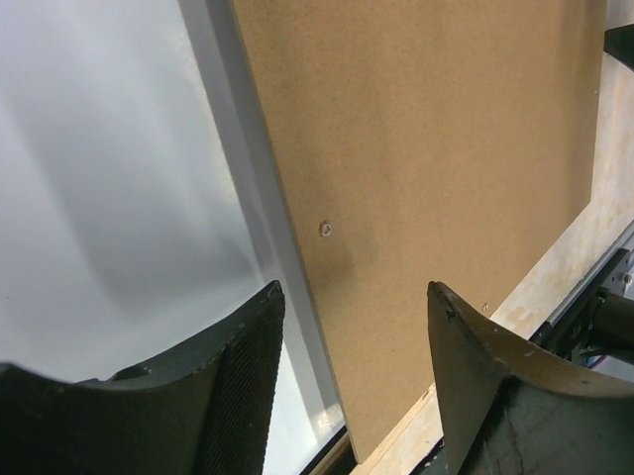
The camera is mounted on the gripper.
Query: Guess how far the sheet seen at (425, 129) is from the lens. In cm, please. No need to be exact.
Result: Looks like 18 centimetres.
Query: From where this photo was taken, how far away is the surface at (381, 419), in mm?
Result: 211 millimetres from the camera.
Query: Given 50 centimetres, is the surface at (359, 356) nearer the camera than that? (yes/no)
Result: yes
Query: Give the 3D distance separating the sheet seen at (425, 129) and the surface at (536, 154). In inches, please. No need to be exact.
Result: Roughly 5 inches in a straight line.
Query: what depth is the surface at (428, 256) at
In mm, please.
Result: Close to 207 millimetres.
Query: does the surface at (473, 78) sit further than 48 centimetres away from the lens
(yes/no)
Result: no
